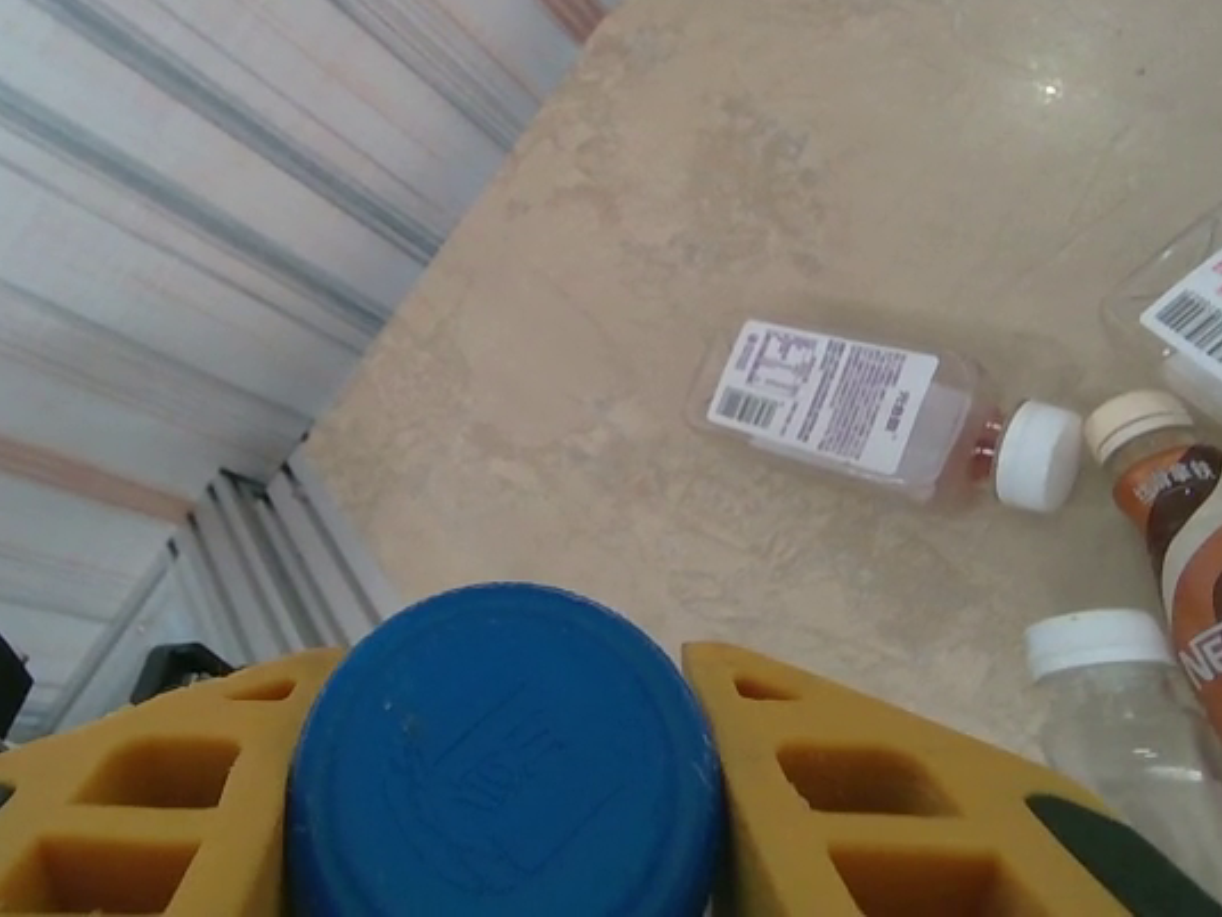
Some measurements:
How wide is the white label @ <835, 398> from the gripper's point of view?
1. 88 mm 2. 51 mm
-> 2
How far is the blue cap @ <507, 758> from me, looking through this camera?
1. 13 mm 2. 69 mm 3. 23 mm 4. 40 mm
-> 2
What is the depth value of the white label @ <835, 398>?
1. 247 mm 2. 382 mm
-> 2
If you measured the white label @ <835, 398> with a tape, what would you get along its longest side?
1. 33 mm 2. 89 mm 3. 54 mm
-> 2
